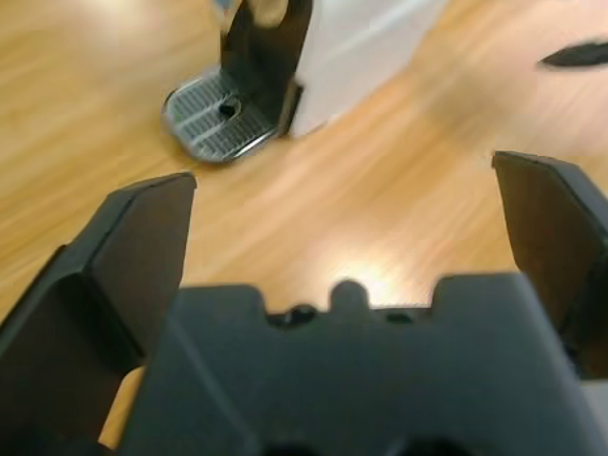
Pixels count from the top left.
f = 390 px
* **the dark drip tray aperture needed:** 0.087 m.
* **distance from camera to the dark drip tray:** 0.359 m.
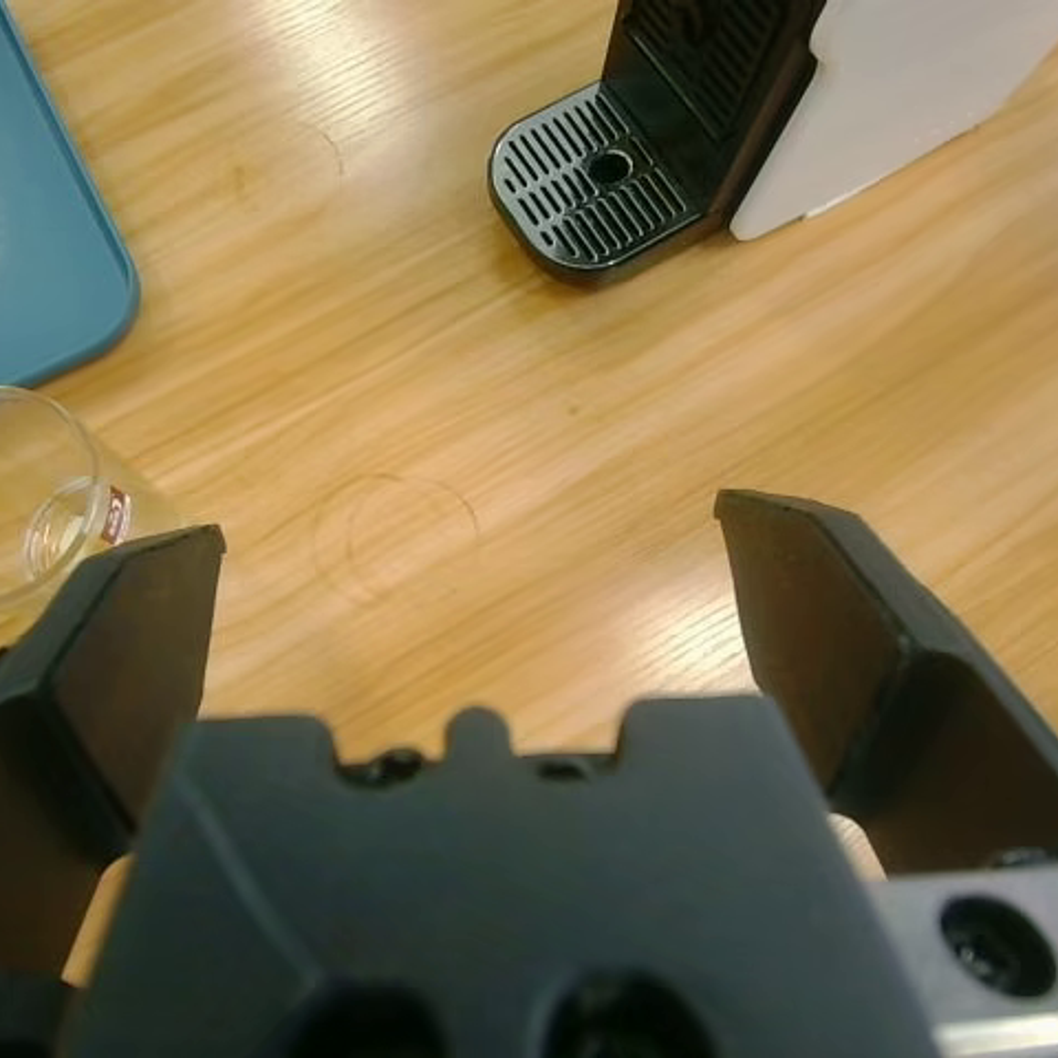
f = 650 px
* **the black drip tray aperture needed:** 0.073 m.
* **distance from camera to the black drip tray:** 0.298 m.
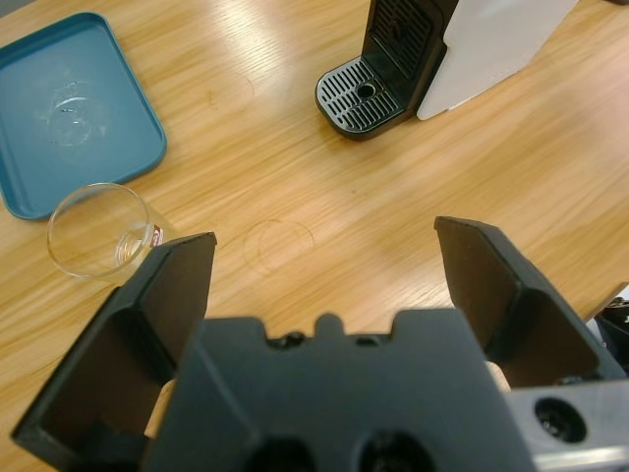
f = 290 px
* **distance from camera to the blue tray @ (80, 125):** 0.318 m.
